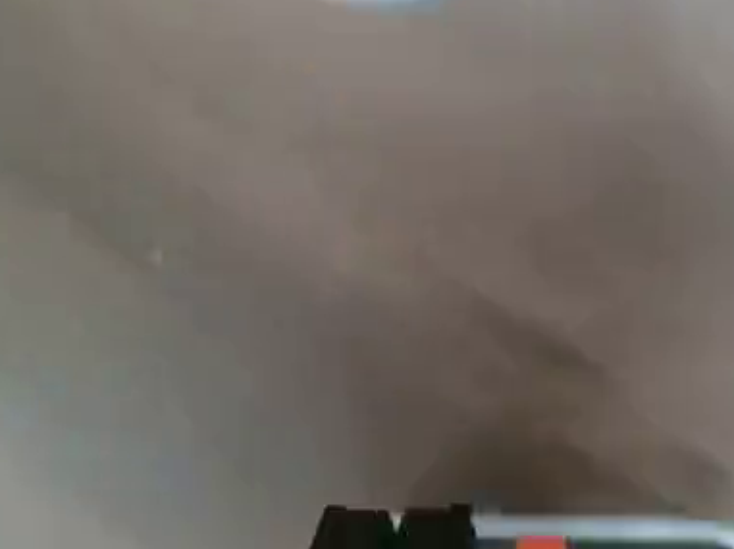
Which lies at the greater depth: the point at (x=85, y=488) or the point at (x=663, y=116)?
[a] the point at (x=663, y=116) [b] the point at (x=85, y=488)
[b]
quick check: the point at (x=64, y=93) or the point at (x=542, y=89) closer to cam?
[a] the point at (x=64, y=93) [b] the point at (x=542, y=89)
[b]
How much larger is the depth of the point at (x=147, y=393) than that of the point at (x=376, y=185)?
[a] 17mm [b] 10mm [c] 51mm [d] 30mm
[c]
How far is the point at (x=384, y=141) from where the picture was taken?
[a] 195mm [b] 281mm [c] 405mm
[a]
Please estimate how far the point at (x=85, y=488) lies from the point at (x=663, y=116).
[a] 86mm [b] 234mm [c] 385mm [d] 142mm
[b]
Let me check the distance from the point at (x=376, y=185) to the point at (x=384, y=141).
12mm
